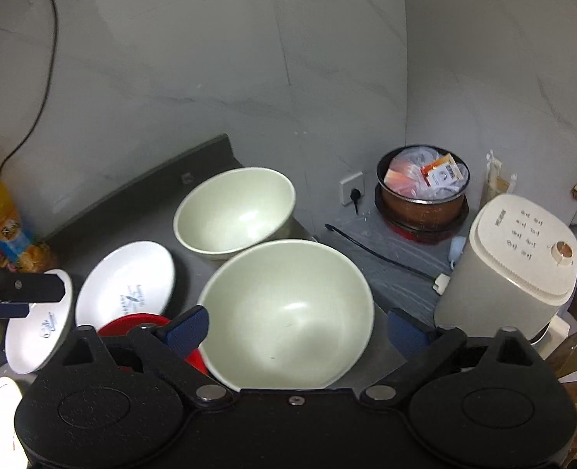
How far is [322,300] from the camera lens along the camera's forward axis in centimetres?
26.8

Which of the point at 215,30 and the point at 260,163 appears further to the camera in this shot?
the point at 260,163

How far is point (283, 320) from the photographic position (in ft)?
0.919

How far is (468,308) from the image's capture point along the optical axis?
35.8cm

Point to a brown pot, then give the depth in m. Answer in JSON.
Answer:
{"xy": [423, 195], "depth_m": 0.553}

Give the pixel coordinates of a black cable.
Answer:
[382,257]

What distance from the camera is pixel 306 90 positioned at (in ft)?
1.838

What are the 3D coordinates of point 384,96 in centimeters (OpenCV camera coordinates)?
(25.4, -37.0, 67.5)

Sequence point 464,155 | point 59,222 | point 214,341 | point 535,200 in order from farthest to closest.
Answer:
point 464,155 > point 535,200 > point 59,222 > point 214,341

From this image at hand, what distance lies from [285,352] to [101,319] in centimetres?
25.5

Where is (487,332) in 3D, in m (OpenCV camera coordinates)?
(0.298, 0.147, 0.337)

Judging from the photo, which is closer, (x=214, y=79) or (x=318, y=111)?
(x=214, y=79)

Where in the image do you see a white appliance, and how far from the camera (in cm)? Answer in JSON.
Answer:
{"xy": [510, 267], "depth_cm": 27.6}

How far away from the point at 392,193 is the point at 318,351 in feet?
1.355

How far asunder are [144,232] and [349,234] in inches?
17.61

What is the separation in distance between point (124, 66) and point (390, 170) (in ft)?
1.948

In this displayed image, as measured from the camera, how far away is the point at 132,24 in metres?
0.317

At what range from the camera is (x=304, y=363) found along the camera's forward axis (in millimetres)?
253

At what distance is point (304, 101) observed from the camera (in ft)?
1.885

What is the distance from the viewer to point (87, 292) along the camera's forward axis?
1.082 feet
